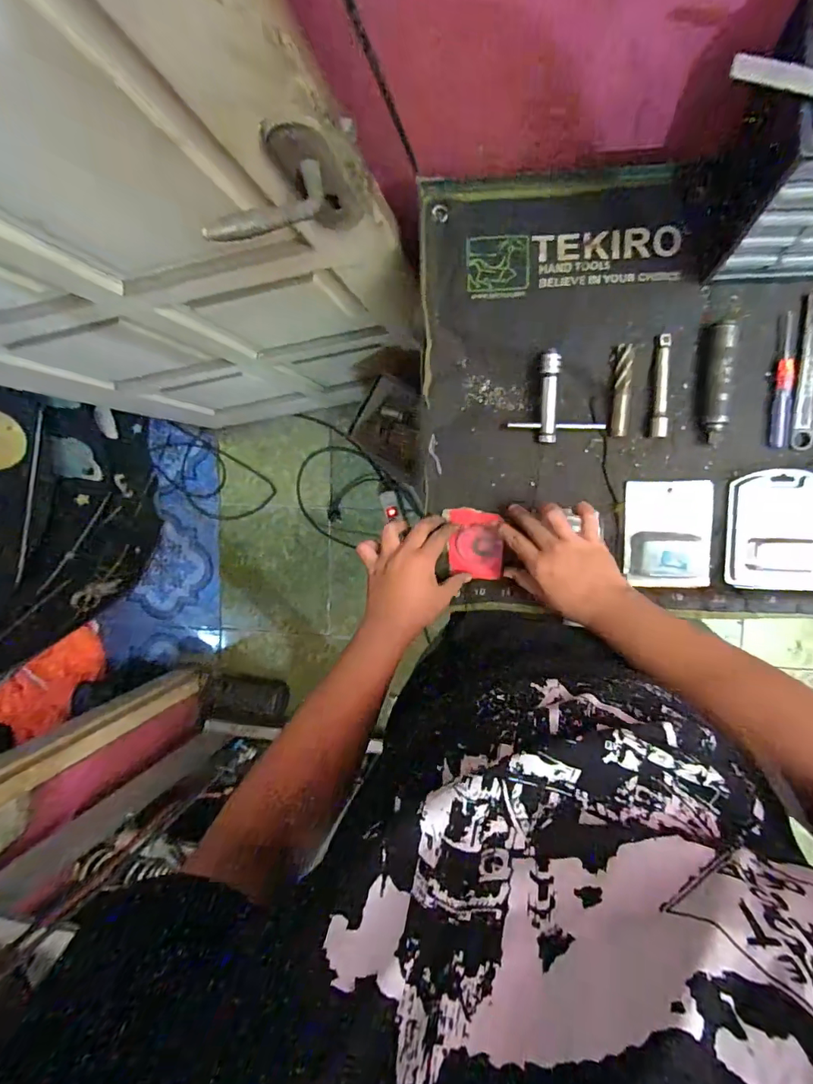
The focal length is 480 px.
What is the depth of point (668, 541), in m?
0.574
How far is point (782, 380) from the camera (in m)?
0.544
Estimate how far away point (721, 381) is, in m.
0.542
